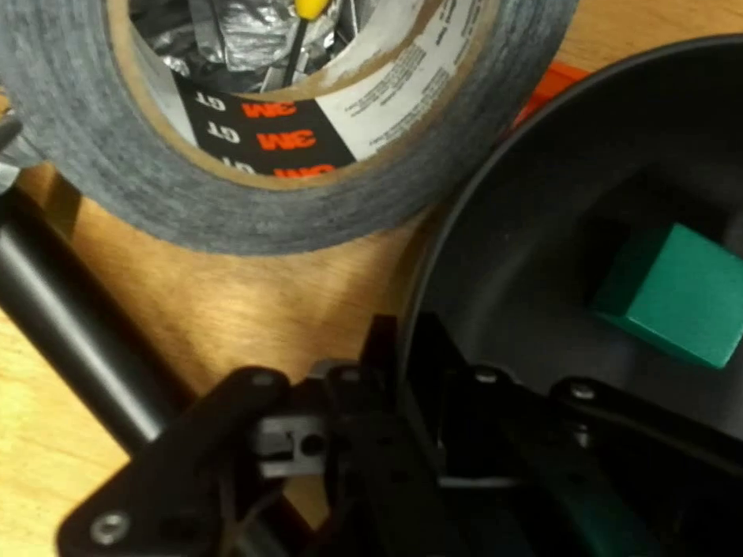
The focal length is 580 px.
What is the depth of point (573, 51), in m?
0.191
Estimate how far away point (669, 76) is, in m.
0.141
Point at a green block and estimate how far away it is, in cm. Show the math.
Position in the image: (696, 296)
Opposite edges: (651, 344), (711, 239)
Span in the image = sqrt((711 - 651)^2 + (344 - 239)^2) = 121 px
True span: about 3.4 cm
Depth = focal length * true span / span in the image = 580 * 3.4 / 121 = 16.3 cm
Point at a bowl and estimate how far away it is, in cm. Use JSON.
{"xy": [522, 248], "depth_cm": 19.1}
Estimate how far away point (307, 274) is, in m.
0.207
